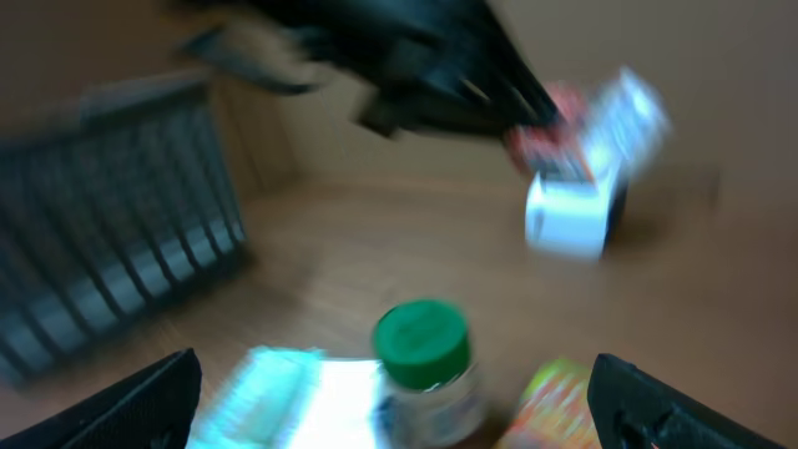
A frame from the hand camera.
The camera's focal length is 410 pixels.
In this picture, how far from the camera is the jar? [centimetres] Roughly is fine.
25

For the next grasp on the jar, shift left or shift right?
right

